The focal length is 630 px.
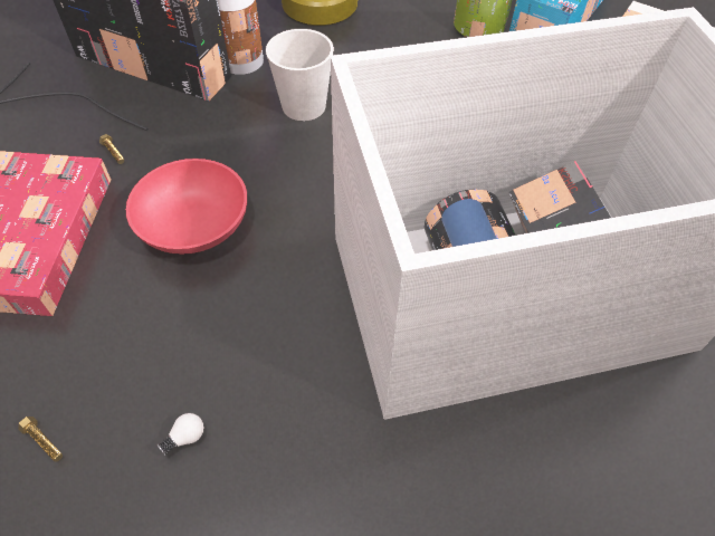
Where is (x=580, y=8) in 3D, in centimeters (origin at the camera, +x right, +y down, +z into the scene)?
(28.3, -33.0, 79.6)

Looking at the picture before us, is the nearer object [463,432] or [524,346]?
[524,346]

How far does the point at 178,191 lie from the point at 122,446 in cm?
27.3

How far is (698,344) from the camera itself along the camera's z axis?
56.1cm

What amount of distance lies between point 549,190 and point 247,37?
415 mm

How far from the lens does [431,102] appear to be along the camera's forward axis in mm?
512

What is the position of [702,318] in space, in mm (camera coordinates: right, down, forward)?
(282, 42, 514)

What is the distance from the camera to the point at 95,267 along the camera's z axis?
2.037 feet

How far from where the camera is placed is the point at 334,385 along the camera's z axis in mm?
551

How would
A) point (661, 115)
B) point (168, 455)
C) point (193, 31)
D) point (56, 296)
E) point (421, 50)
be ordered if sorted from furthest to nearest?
point (193, 31) → point (56, 296) → point (661, 115) → point (168, 455) → point (421, 50)

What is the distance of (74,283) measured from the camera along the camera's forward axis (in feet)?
2.001

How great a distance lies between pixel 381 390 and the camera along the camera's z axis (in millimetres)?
518

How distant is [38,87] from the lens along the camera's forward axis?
0.777 metres

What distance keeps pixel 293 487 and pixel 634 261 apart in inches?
12.05

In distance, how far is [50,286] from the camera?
0.580 m

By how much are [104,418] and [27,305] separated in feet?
0.443

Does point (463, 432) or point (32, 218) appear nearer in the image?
point (463, 432)
